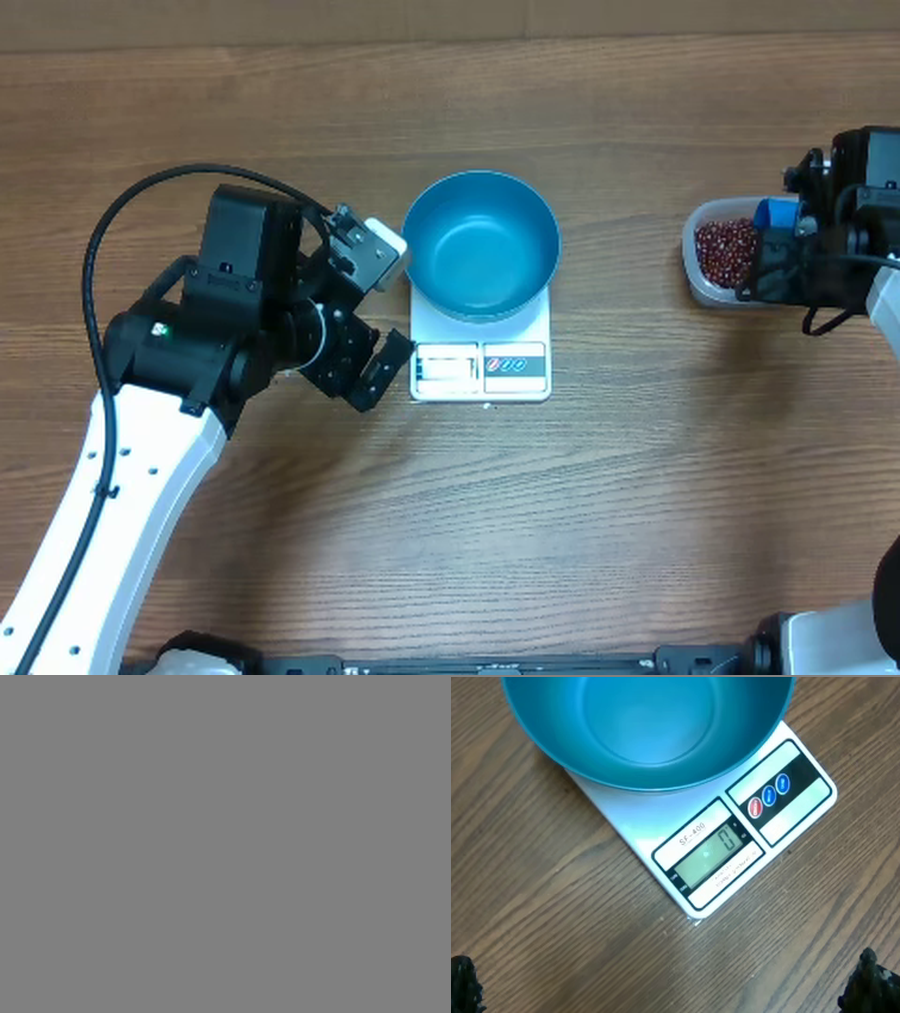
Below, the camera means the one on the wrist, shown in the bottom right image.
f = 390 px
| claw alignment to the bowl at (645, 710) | left: 16mm / up: 35mm |
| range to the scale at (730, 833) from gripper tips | 201mm |
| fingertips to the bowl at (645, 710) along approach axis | 218mm |
